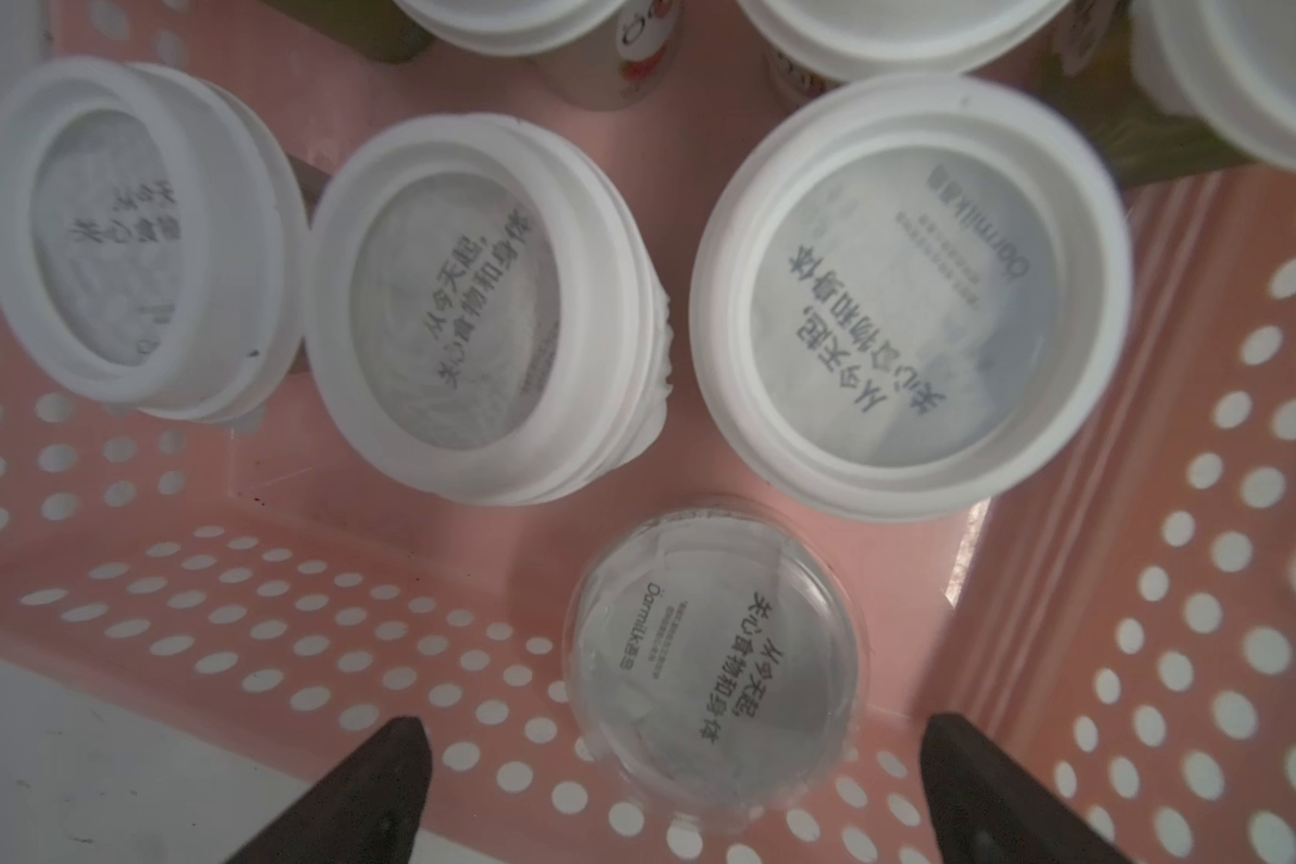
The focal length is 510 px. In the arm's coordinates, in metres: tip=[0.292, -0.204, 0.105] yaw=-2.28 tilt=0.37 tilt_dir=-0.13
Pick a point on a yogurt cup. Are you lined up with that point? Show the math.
Yogurt cup: at (915, 269)
Where the gripper would land: (665, 638)
Offset right in the picture ≈ 0.046 m
Offset up in the picture ≈ 0.076 m
Picture right, in the arm's axes = (cos(yaw), sin(yaw)) = (cos(-2.28), sin(-2.28)) = (-0.651, -0.759)
Picture up, in the arm's axes = (-sin(yaw), cos(yaw)) = (0.759, -0.651)
Move = offset right × picture right + offset up × picture up = 0.046 × (-0.651, -0.759) + 0.076 × (0.759, -0.651) = (0.028, -0.084) m
Goal = tip + move = (0.292, -0.204) + (0.028, -0.084) = (0.320, -0.288) m
Length of the move = √(0.028² + (-0.084)²) = 0.089 m
Lined up (within 0.02 m)? 0.089 ≥ 0.02, so no
